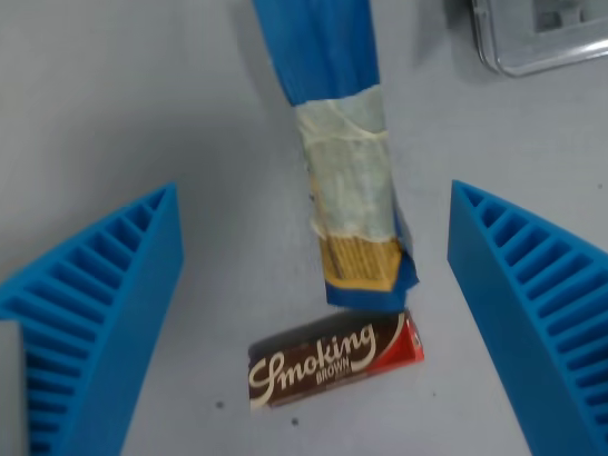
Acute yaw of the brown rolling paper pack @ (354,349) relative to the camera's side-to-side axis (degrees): 15°
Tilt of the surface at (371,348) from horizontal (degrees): 62°
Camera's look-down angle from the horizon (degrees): 63°
